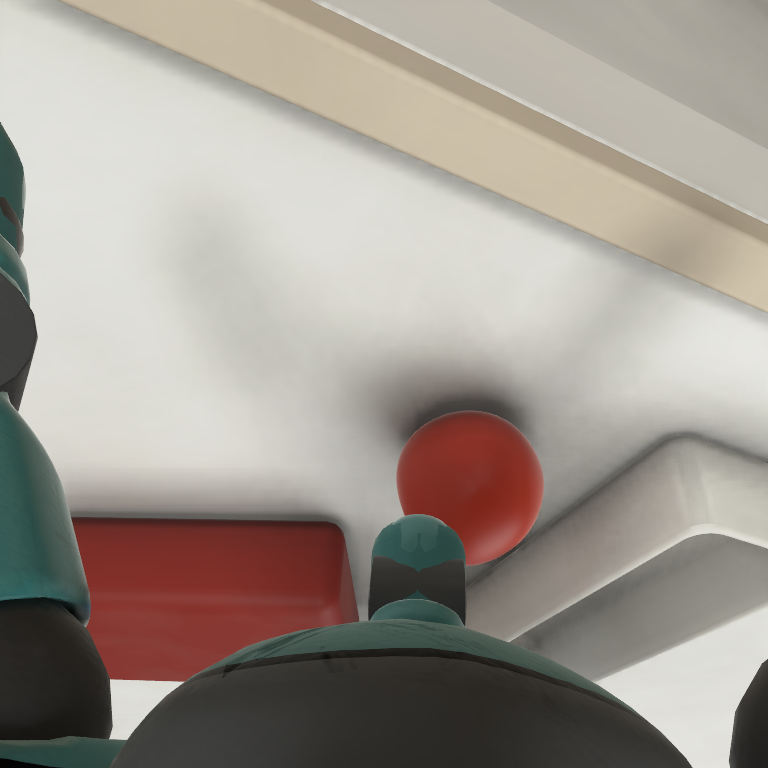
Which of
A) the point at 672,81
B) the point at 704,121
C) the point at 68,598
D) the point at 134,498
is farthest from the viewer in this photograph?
the point at 672,81

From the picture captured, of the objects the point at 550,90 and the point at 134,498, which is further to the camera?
the point at 134,498

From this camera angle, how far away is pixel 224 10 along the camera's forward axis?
6.17 inches

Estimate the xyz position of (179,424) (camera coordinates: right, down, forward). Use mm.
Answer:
(-88, 17, 302)

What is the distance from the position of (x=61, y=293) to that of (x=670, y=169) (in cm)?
20.3

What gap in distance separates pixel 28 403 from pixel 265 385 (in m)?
0.104

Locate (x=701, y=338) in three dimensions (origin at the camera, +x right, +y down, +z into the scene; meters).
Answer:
(0.113, -0.016, 0.249)

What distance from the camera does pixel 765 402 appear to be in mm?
274

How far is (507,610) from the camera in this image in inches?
14.14

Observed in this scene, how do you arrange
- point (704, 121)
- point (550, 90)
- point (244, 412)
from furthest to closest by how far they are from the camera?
1. point (244, 412)
2. point (704, 121)
3. point (550, 90)

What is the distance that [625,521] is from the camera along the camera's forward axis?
0.974ft

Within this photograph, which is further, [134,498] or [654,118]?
[134,498]

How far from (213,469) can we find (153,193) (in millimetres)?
152

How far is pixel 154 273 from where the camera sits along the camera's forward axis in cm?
23.7

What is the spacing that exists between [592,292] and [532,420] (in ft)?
0.235

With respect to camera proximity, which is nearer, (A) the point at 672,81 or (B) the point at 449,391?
(B) the point at 449,391

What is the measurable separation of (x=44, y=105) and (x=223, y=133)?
49 mm

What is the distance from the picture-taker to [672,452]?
28.5 centimetres

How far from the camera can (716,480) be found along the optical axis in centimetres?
27.7

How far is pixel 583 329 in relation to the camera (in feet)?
0.814

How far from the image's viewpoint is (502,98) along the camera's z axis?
0.593 feet

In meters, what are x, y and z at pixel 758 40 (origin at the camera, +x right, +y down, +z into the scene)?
(0.386, -0.354, 0.721)

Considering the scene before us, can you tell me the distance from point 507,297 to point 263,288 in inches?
3.29
